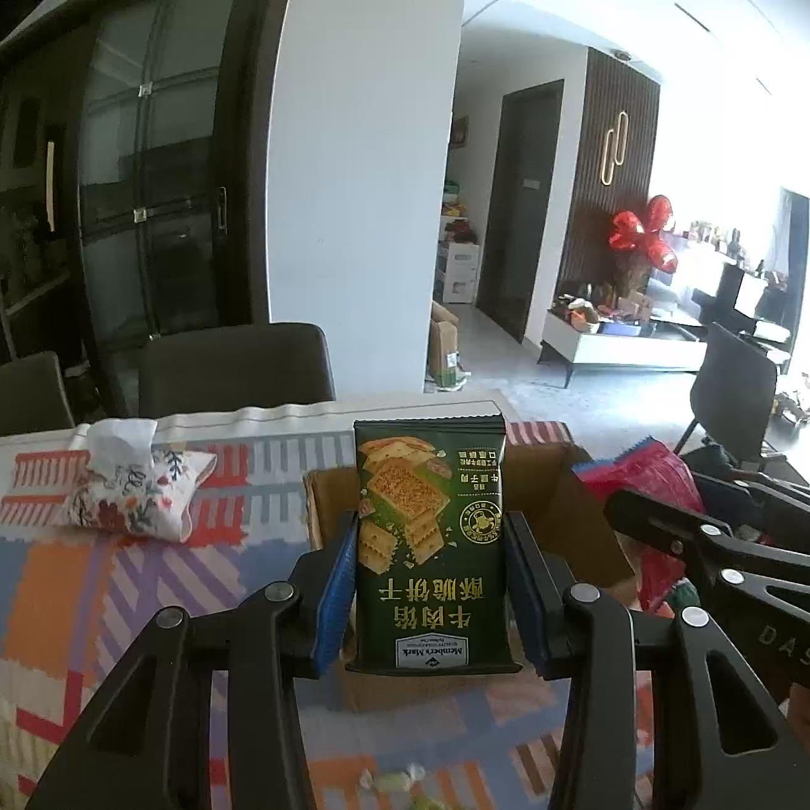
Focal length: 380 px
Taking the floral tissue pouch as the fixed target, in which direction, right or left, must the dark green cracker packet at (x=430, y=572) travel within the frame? left
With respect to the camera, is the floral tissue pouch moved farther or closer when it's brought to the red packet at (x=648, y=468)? closer
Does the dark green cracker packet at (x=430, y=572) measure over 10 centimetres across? no
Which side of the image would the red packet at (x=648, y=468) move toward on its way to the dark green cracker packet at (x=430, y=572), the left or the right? left
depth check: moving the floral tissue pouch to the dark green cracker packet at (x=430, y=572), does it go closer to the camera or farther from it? closer
